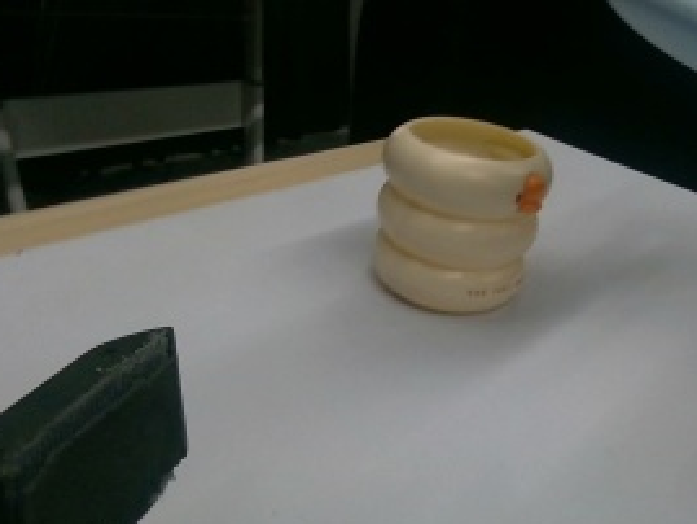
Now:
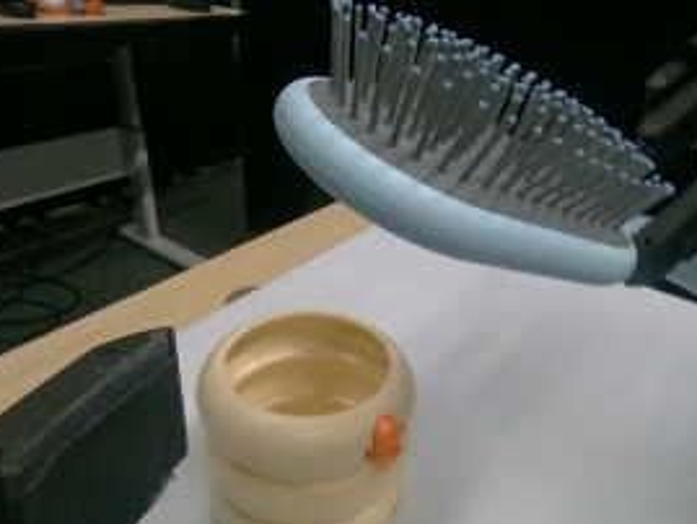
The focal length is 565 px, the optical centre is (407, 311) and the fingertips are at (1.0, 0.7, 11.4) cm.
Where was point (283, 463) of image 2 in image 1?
[450, 192]
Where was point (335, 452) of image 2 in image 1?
[492, 191]
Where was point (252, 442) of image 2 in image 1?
[430, 174]
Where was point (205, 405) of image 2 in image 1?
[393, 154]
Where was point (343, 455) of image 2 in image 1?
[498, 195]
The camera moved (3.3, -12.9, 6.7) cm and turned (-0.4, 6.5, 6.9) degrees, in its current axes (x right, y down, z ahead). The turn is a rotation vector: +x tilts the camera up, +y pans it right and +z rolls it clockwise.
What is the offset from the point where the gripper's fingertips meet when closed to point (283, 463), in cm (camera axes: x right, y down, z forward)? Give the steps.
In image 1: (450, 192)
Lens distortion: small
Without the rotation = (450, 192) rotated by (0.4, -6.5, -6.9) degrees = (371, 188)
Parallax in y = 188 − 463 = -275 px
Pixels from centre = 188 − 311 = -123 px
Depth = (focal length × move down − pixels from centre × move ahead) ÷ parallax = (565 × (-12.9) − (-123) × 6.7) ÷ (-275) = (-7288.5 − (-824.1)) ÷ (-275) = -6464.4 ÷ (-275) = 23.5 cm
Right of the camera = (x − centre x) × depth ÷ focal length = (283 − 407) × 23.5 ÷ 565 = -5.2 cm
Down from the camera = (y − centre y) × depth ÷ focal length = (463 − 311) × 23.5 ÷ 565 = 6.3 cm
Offset = (right, down, depth) − fingertips = (-5.2, 6.3, 23.5) − (1.0, 0.7, 11.4) = (-6.2, 5.6, 12.1) cm
Between the fingers? no
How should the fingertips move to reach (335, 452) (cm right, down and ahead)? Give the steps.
In image 1: (492, 191)
Lens distortion: small
Without the rotation = (492, 191) rotated by (0.4, -6.5, -6.9) degrees = (412, 183)
Parallax in y = 183 − 452 = -269 px
Pixels from centre = 183 − 311 = -128 px
Depth = (focal length × move down − pixels from centre × move ahead) ÷ parallax = (565 × (-12.9) − (-128) × 6.7) ÷ (-269) = (-7288.5 − (-857.6)) ÷ (-269) = -6430.9 ÷ (-269) = 23.9 cm
Right of the camera = (x − centre x) × depth ÷ focal length = (335 − 407) × 23.9 ÷ 565 = -3.0 cm
Down from the camera = (y − centre y) × depth ÷ focal length = (452 − 311) × 23.9 ÷ 565 = 6.0 cm
Offset = (right, down, depth) − fingertips = (-3.0, 6.0, 23.9) − (1.0, 0.7, 11.4) = (-4.0, 5.3, 12.5) cm
Between the fingers? no
